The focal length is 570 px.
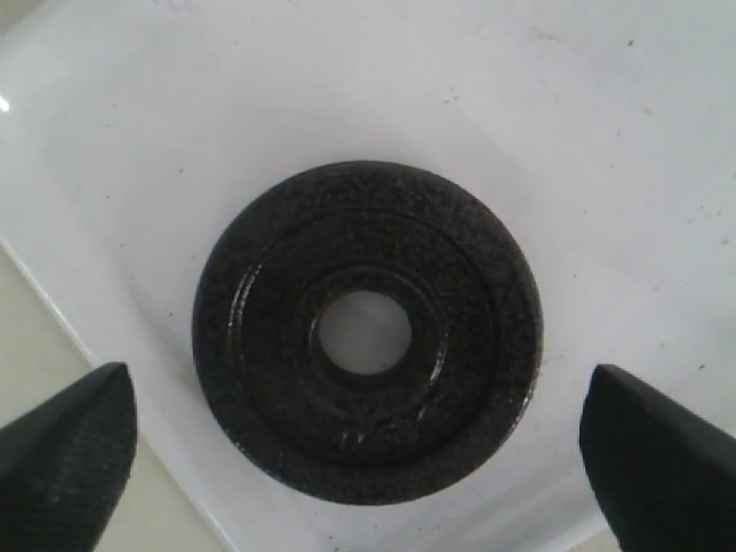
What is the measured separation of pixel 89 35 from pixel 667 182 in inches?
6.28

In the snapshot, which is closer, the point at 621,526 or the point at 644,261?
the point at 621,526

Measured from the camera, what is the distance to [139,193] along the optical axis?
0.158 metres

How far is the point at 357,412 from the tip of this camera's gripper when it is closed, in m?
0.033

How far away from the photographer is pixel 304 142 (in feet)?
0.511

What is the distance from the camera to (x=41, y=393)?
16.7 cm

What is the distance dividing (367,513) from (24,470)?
115 millimetres

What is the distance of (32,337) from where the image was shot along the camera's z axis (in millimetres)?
165

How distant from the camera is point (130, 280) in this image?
16.1cm

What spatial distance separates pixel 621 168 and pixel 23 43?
0.162m

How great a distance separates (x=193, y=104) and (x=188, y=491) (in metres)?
0.111

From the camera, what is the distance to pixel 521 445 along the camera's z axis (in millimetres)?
164

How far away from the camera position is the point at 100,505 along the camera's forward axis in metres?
0.084

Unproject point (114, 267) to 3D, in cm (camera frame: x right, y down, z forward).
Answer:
(-7.1, 0.4, 16.0)

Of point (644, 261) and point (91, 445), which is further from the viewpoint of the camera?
point (644, 261)

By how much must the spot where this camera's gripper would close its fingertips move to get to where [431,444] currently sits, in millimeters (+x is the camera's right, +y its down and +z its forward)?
(18, 20, 32)

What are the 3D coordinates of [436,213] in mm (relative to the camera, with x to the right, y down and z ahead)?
(18, -10, 143)

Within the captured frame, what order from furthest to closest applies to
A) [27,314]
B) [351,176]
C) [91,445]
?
[27,314] > [351,176] > [91,445]

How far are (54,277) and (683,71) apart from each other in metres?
0.180

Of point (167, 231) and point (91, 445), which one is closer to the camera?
point (91, 445)

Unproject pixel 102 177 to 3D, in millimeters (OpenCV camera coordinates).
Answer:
(-73, -20, 158)

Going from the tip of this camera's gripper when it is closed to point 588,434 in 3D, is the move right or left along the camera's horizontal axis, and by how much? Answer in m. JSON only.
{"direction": "right", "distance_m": 0.039}

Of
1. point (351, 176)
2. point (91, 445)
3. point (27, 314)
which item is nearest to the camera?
point (91, 445)

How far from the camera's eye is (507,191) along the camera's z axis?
15.6cm

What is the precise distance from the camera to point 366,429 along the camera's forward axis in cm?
15.2

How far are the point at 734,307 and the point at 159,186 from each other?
0.534 ft

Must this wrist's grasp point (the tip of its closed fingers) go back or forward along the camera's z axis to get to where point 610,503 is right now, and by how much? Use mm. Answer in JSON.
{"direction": "back", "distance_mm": 28}
